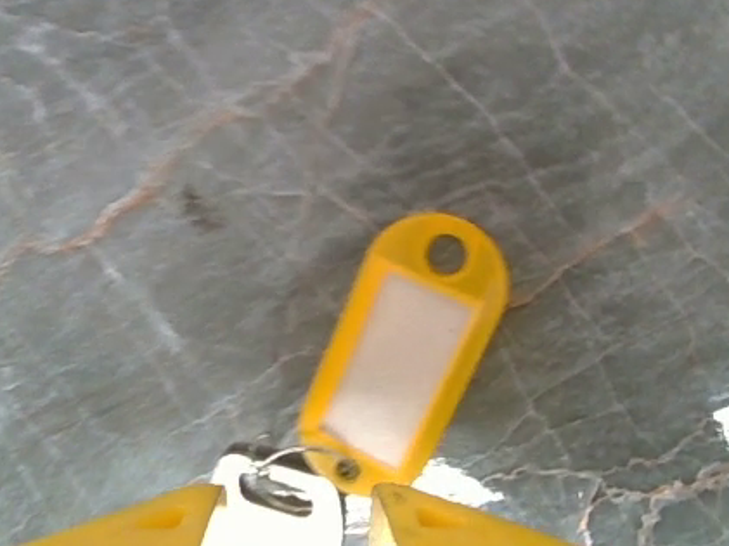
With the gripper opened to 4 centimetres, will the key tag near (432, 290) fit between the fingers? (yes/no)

yes

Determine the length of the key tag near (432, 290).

About 4.9 centimetres, I think.

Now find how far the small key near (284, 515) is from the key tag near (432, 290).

Close to 4.8 centimetres.

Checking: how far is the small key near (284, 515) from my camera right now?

11.8 centimetres from the camera.

